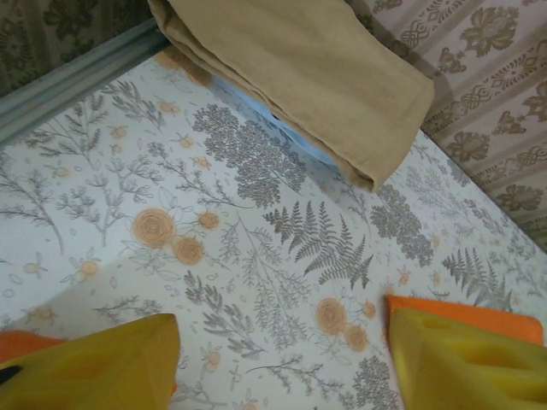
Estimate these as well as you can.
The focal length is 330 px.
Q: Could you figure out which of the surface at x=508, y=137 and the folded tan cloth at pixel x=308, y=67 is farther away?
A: the surface at x=508, y=137
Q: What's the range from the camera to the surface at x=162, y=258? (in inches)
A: around 12.6 in
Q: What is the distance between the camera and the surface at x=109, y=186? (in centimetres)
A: around 32.1 cm
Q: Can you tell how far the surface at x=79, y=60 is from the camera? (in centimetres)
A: around 38.6 cm
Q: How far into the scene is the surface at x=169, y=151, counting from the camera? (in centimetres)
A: around 36.0 cm
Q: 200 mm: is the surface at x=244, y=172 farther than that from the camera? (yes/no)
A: yes
